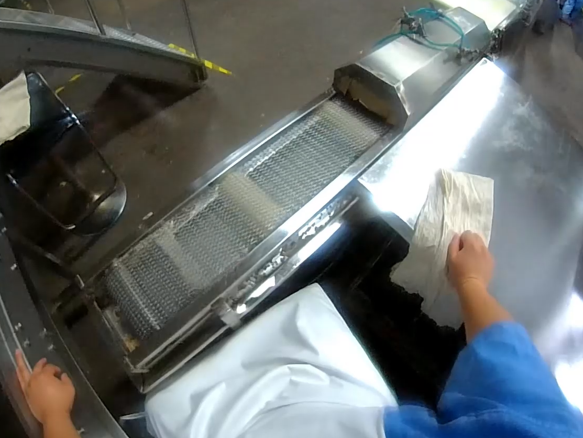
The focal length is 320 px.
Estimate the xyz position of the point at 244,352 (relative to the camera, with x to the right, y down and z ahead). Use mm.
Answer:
(-93, 281, 633)

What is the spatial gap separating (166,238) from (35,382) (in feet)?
1.210

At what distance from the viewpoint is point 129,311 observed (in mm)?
496

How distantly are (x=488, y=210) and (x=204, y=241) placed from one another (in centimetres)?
55.7

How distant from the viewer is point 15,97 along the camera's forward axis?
0.807m

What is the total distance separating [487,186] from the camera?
0.571 metres

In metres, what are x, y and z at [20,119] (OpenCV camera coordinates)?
(-0.997, -0.388, 0.838)

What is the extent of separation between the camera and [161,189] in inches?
56.48

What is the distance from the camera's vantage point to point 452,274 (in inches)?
20.31

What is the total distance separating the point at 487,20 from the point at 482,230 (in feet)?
3.213

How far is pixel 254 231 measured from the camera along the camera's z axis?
1.837 ft

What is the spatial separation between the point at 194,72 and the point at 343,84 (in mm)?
1243

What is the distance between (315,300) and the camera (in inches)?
26.53

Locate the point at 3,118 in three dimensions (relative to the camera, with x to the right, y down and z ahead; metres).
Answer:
(-1.038, -0.385, 0.781)

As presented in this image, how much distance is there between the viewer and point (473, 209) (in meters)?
0.559

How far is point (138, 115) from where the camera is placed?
5.417ft
